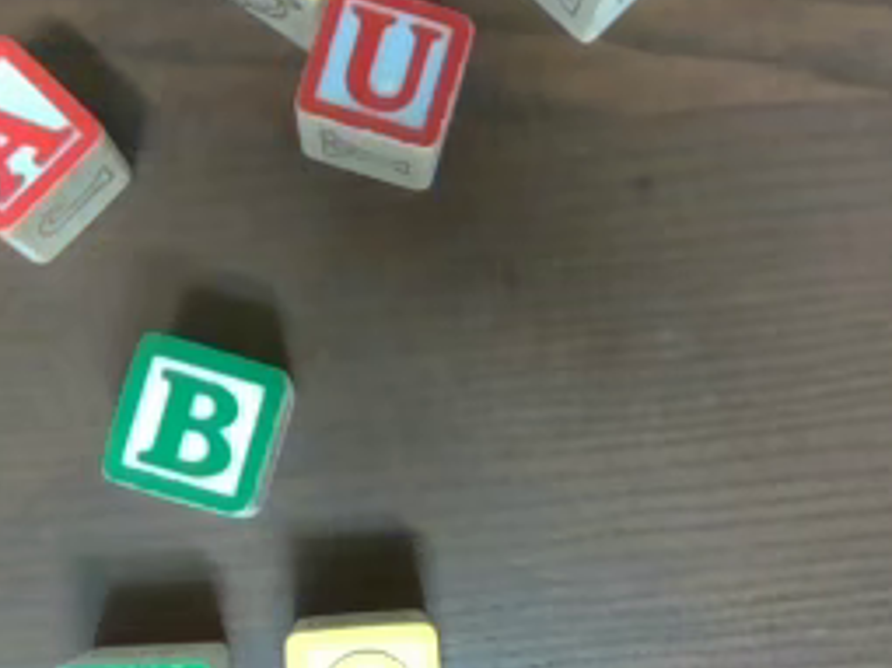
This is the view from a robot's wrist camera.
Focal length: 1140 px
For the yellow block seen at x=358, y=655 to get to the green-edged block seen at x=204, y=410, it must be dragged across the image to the left.
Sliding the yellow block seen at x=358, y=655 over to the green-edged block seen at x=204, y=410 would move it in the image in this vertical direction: up.
